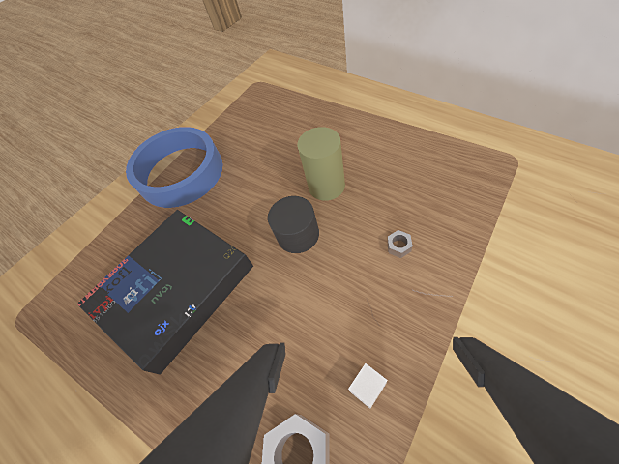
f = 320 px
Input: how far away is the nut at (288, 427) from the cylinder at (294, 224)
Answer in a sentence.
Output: The nut at (288, 427) lies at a distance from the cylinder at (294, 224) of about 142 millimetres.
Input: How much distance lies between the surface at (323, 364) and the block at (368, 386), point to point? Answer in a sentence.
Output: Going straight from the surface at (323, 364) to the block at (368, 386) covers 43 millimetres.
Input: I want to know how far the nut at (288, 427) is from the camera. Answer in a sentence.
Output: Along the camera's viewing axis, the nut at (288, 427) is 203 millimetres out.
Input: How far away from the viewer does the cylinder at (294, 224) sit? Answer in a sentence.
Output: The cylinder at (294, 224) has a depth from the camera of 265 millimetres.
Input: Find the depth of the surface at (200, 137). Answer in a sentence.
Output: Along the camera's viewing axis, the surface at (200, 137) is 355 millimetres out.
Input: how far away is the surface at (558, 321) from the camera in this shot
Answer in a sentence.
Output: The z-distance from the camera to the surface at (558, 321) is 224 millimetres.
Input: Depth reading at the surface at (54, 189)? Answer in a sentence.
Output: The distance between the lens and the surface at (54, 189) is 1758 millimetres.
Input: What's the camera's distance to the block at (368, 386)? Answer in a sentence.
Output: The block at (368, 386) lies at roughly 205 millimetres from the camera.
